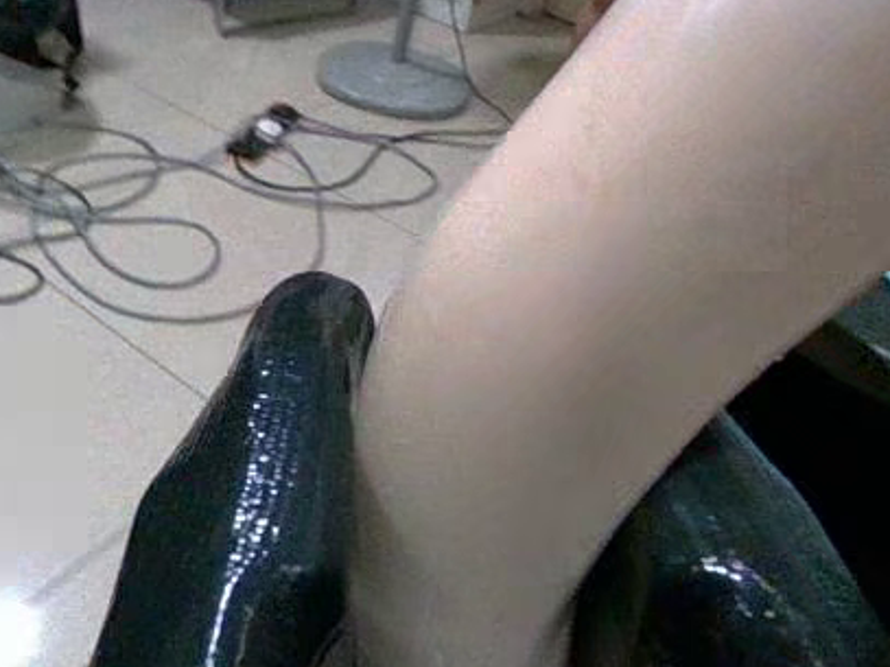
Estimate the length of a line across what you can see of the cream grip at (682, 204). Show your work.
Physical span ≈ 2.4 cm
Endpoints: (545, 92), (821, 318)
Span in the image = √((821 − 545)² + (318 − 92)²) = 357 px
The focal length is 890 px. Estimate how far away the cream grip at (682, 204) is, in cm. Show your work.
Depth = focal length × physical span / span in the image = 890 × 2.4 / 357 = 6.0 cm
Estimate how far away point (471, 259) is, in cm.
6.1
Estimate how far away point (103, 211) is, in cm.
129.8
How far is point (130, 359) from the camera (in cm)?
107.5
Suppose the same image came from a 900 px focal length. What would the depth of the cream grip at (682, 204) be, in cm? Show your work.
Depth = focal length × physical span / span in the image = 900 × 2.4 / 357 = 6.1 cm
